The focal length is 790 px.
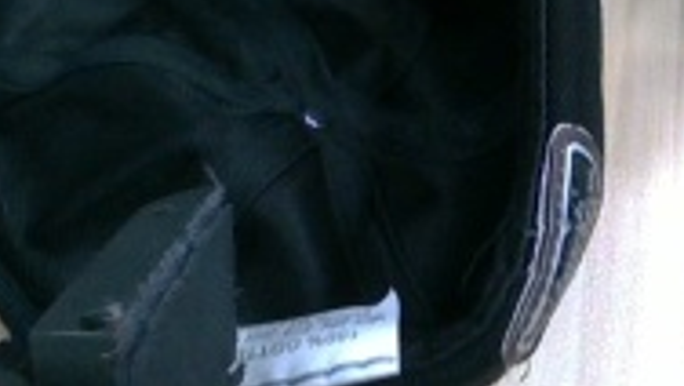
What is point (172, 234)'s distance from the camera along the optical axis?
88 millimetres

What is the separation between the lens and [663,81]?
236 mm

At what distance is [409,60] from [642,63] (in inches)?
2.95

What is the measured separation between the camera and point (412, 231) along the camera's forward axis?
0.213m

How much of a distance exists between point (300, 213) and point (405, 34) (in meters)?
0.063

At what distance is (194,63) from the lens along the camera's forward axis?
0.224 m

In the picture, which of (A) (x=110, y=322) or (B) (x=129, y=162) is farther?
(B) (x=129, y=162)

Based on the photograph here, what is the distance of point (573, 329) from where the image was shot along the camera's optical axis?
0.202 m

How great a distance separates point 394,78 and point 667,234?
88 millimetres

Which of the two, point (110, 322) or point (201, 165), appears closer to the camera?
point (110, 322)

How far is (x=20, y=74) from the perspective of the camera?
0.224m

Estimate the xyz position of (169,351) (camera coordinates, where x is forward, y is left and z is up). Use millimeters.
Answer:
(79, 17, -16)

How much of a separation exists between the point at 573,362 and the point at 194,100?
0.121 m

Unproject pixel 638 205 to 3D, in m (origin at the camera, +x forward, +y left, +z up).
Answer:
(0.217, -0.084, -0.004)

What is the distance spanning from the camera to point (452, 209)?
0.700 ft

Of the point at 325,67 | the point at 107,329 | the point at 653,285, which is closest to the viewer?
the point at 107,329

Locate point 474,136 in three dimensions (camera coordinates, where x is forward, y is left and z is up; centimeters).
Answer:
(21.8, -3.7, 1.6)

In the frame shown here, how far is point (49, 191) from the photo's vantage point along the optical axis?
0.698 feet

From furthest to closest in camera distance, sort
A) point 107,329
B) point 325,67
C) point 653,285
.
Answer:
point 325,67
point 653,285
point 107,329

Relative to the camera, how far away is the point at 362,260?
0.209 m

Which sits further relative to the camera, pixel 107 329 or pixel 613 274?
pixel 613 274

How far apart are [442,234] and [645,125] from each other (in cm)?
7.3

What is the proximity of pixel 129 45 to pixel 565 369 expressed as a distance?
148 mm
